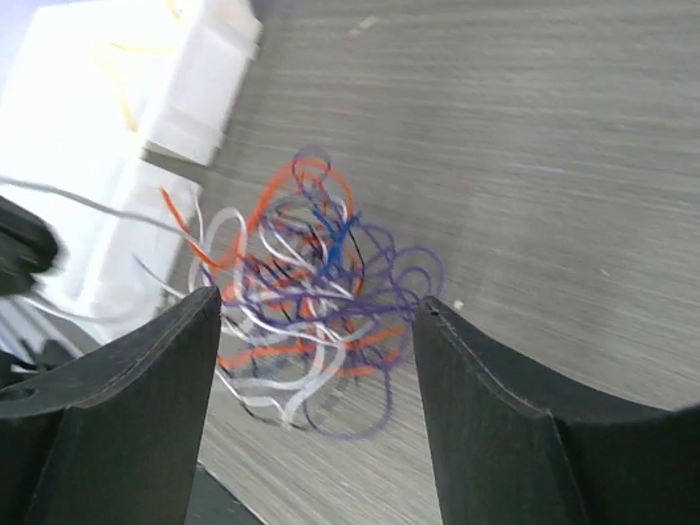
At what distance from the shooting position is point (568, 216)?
0.289 meters

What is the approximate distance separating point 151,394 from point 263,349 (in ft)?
1.012

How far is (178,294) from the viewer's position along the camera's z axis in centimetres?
46.4

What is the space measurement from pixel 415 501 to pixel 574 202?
192mm

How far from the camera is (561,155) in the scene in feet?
0.976

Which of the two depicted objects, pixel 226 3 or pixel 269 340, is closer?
pixel 269 340

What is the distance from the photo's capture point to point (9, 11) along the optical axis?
618 mm

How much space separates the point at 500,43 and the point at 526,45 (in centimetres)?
1.8

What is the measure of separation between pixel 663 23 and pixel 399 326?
0.225m

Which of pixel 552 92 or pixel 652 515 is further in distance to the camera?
pixel 552 92

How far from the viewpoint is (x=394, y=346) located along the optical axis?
1.093 feet

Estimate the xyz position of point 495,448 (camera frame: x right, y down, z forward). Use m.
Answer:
(0.022, 0.029, 0.082)

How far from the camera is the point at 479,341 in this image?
0.353 feet

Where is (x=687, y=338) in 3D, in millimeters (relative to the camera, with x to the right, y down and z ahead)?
(157, 35, 249)

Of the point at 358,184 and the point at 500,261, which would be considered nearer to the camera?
the point at 500,261

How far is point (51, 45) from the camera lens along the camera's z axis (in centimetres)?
64.3

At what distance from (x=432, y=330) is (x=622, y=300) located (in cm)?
18.3

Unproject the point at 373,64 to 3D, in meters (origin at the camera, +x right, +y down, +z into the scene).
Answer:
(0.018, -0.152, 0.392)

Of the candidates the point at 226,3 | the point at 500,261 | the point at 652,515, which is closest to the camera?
the point at 652,515

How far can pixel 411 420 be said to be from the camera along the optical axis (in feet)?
1.039

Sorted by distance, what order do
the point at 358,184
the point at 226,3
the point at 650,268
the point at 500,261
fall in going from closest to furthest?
the point at 650,268, the point at 500,261, the point at 358,184, the point at 226,3

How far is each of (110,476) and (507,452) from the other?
0.057m

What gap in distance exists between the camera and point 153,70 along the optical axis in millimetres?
508
